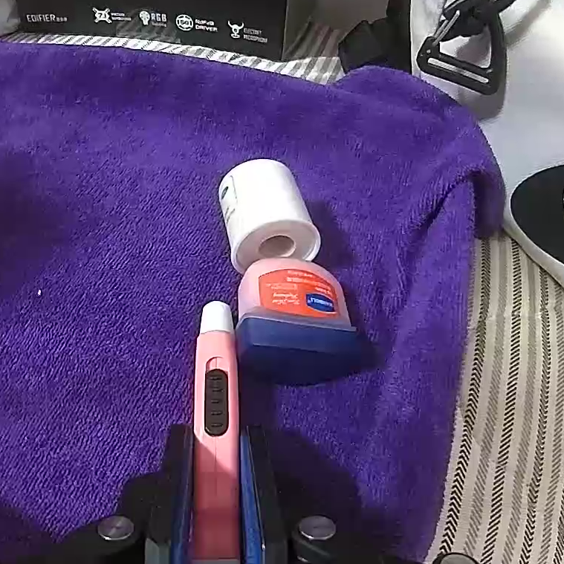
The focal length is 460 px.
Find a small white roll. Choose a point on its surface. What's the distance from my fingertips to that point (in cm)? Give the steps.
Where the fingertips would meet: at (220, 450), depth ≈ 12.9 cm
Small white roll: at (266, 218), depth ≈ 13.6 cm
Ahead = object depth - fingertip depth = 13.6 - 12.9 = 0.7 cm
Right of the fingertips ≈ 1.4 cm
Down from the fingertips ≈ -6.9 cm
Distance = √(ahead² + right² + down²) = √(0.7² + 1.4² + (-6.9)²) = 7.1 cm
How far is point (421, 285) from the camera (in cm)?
13.5
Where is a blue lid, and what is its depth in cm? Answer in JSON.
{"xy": [287, 352], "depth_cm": 12.6}
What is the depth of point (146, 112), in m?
0.197
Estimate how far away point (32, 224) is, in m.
0.174
